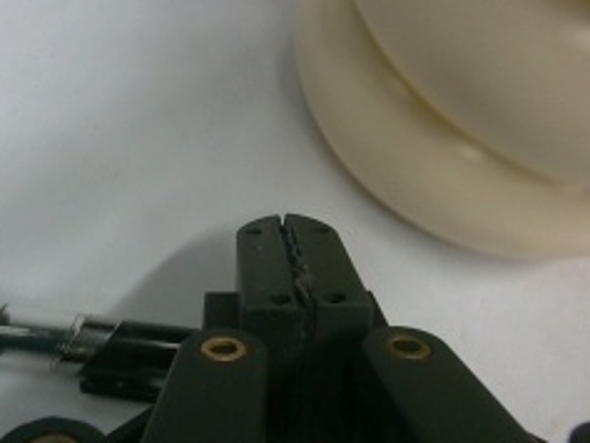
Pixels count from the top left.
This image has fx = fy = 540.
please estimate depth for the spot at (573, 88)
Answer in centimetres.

~8.1 cm

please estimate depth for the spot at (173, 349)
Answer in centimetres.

~8.4 cm

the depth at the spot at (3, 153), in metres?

~0.114 m

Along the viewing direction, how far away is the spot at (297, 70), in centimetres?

~14.0 cm

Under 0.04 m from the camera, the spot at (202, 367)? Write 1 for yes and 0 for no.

0

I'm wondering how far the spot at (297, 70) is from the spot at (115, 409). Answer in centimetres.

~9.3 cm

